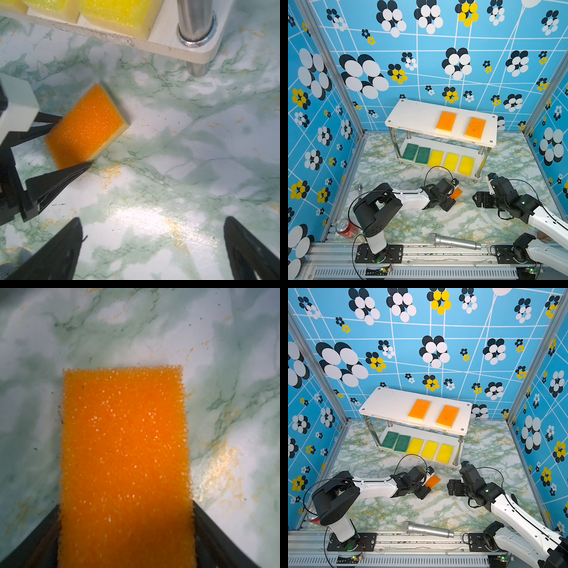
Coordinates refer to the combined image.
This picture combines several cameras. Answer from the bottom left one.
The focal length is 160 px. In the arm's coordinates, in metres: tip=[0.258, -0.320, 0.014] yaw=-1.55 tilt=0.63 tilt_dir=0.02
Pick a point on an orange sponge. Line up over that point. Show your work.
Orange sponge: at (125, 457)
Spot straight below the gripper: (125, 508)
Error right in the picture ≈ 0.001 m
Error up in the picture ≈ 0.029 m
Picture right, in the arm's axes = (cos(yaw), sin(yaw)) = (cos(-1.55), sin(-1.55)) = (0.021, -1.000)
Picture up, in the arm's axes = (-sin(yaw), cos(yaw)) = (1.000, 0.021)
Move = error right × picture right + error up × picture up = 0.001 × (0.021, -1.000) + 0.029 × (1.000, 0.021) = (0.029, 0.000) m
New position = tip + move = (0.258, -0.320) + (0.029, 0.000) = (0.287, -0.320) m
Distance to move = √(0.029² + 0.000²) = 0.029 m
Lined up already (within 0.02 m)? 0.029 ≥ 0.02, so no
